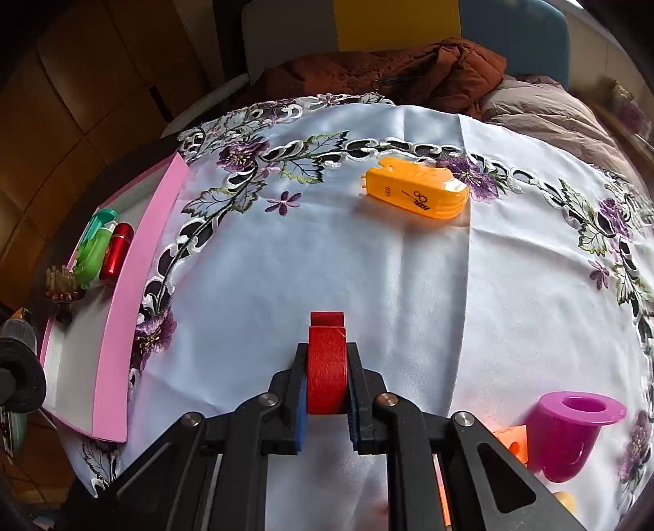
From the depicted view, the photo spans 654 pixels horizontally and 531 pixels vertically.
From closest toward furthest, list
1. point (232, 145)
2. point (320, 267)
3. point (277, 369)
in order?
point (277, 369) → point (320, 267) → point (232, 145)

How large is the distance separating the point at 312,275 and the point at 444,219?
0.319ft

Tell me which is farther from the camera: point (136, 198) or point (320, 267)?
point (136, 198)

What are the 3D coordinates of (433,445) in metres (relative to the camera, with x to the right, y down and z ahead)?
(0.035, 0.051, 0.063)

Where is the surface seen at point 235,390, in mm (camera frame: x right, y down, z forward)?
(-49, 57, 121)

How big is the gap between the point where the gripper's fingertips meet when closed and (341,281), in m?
0.042

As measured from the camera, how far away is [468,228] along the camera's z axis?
14.8 cm

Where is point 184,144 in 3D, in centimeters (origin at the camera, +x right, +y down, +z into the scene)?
(-21.3, -21.5, 29.3)

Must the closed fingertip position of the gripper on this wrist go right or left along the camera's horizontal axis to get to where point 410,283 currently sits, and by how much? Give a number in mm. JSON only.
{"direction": "right", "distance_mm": 47}

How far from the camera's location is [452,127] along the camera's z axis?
20.9 centimetres

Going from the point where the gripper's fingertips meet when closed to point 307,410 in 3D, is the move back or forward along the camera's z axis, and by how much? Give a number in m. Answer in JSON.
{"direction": "back", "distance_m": 0.040}

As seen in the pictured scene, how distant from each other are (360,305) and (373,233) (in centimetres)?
5.1

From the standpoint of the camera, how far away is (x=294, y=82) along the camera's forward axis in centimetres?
44.5

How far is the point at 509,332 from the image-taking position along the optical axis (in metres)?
0.112

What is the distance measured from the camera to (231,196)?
212 mm

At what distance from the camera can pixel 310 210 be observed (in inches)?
6.86

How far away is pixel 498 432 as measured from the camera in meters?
0.084

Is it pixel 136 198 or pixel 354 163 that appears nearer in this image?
pixel 354 163

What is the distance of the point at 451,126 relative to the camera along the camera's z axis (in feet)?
0.691

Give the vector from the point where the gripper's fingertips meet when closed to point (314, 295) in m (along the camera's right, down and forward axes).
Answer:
(-0.007, -0.031, 0.013)

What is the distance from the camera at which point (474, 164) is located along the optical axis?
0.578ft

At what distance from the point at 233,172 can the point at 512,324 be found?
0.271m

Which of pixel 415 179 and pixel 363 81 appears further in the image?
pixel 363 81

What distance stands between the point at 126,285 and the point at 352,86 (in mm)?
507

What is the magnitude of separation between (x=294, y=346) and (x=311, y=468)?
6.5cm

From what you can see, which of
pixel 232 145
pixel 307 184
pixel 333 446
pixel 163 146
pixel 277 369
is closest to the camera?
pixel 333 446

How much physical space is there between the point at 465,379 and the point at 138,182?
1.297ft
